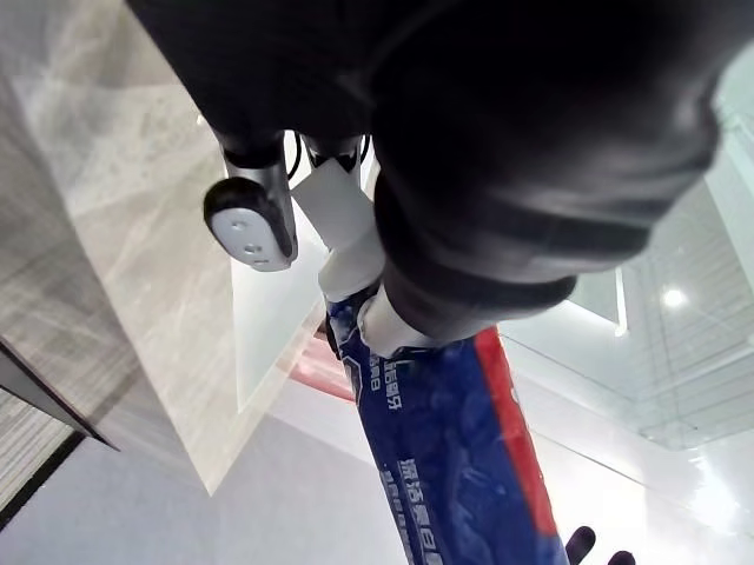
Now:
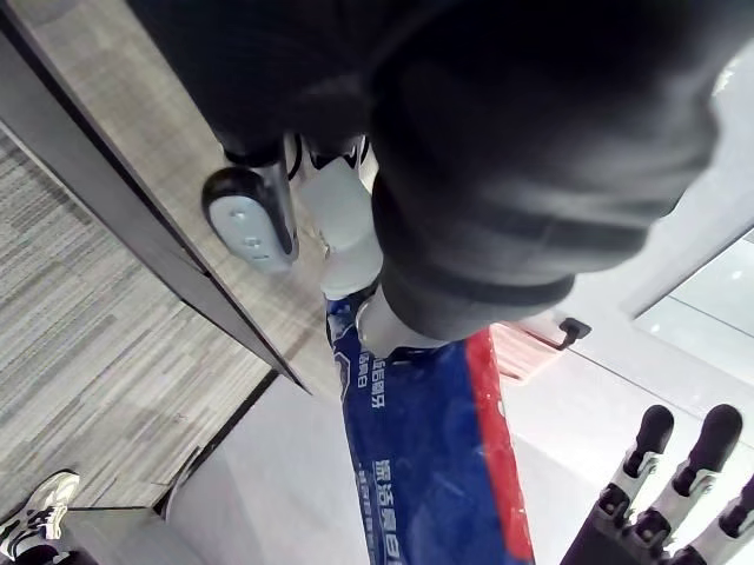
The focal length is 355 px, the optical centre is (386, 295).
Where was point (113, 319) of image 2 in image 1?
out of view
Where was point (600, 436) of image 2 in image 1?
hidden
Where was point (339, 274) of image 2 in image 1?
moved
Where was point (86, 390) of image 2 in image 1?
out of view
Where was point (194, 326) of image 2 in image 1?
out of view
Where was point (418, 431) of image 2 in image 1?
moved
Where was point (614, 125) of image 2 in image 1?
on the gripper
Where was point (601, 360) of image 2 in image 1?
hidden
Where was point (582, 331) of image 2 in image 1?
hidden
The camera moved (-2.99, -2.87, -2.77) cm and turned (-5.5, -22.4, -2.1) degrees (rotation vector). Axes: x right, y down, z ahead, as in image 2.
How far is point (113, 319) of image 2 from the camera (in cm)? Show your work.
Match in image 1: out of view, so can't triangulate
Depth by eye ≈ 92.0 cm
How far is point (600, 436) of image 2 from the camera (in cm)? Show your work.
Match in image 1: hidden, so can't triangulate
Depth by eye ≈ 116.7 cm
